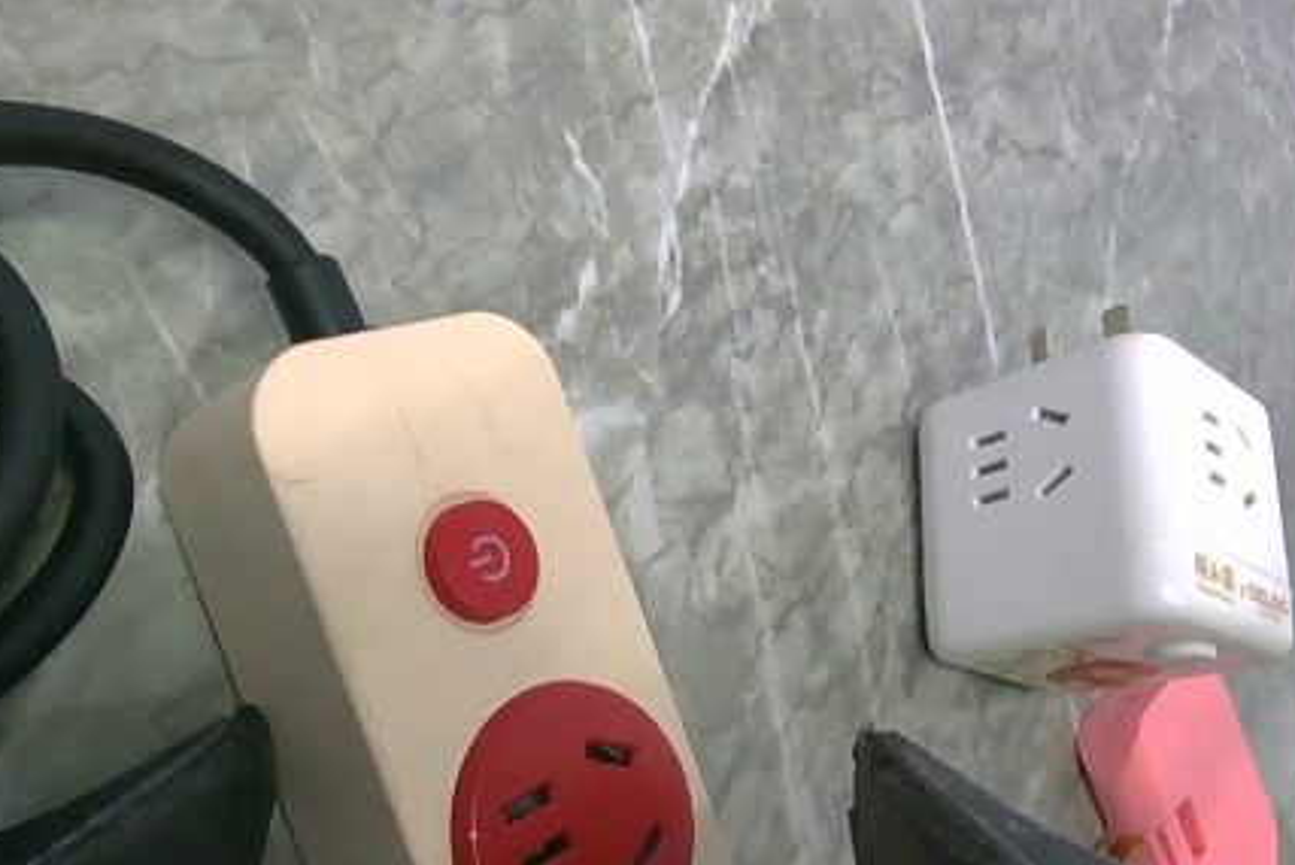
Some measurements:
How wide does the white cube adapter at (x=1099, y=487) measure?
About 7.1 centimeters.
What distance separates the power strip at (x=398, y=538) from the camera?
About 13.6 centimeters.
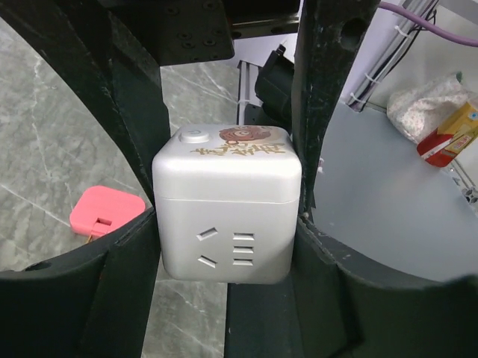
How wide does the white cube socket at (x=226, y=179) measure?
About 5.4 centimeters.
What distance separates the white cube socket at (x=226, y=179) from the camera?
About 10.5 centimeters.
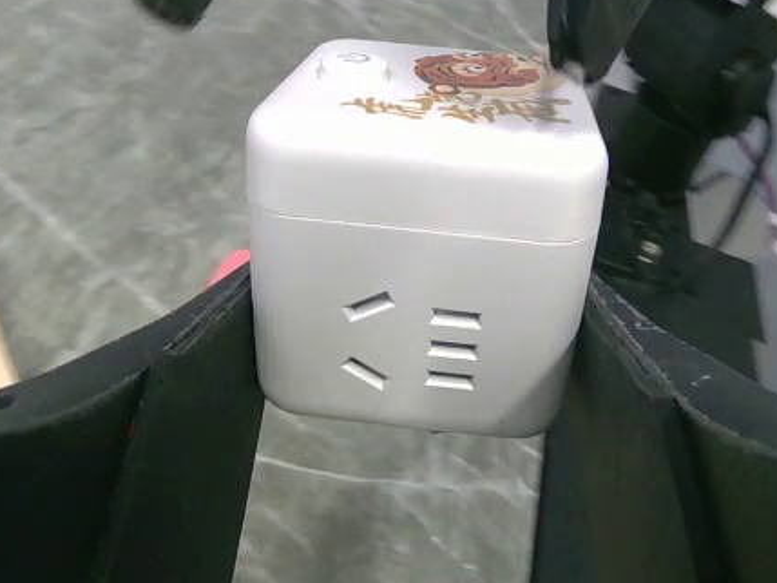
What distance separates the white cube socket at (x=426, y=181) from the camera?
About 10.4 centimeters.
